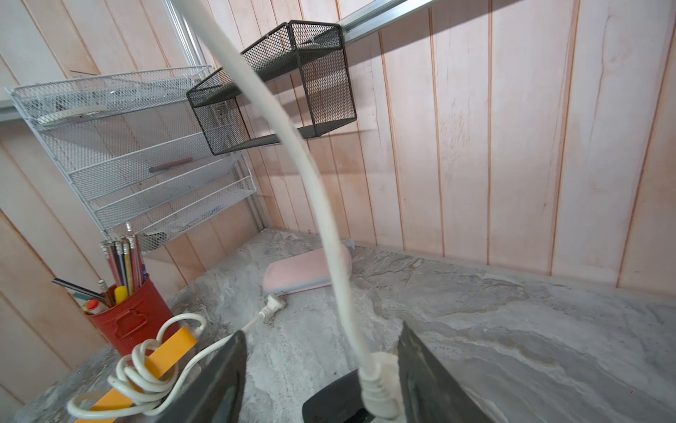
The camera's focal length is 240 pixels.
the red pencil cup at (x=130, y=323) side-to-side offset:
31.6cm left
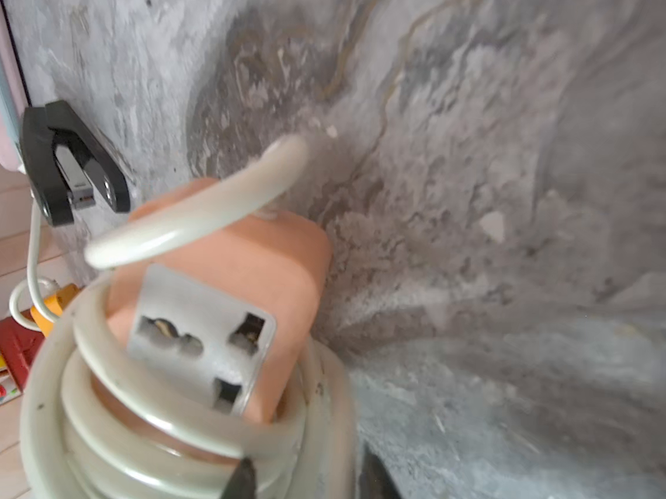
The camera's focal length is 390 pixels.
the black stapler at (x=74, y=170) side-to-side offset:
15.2cm left
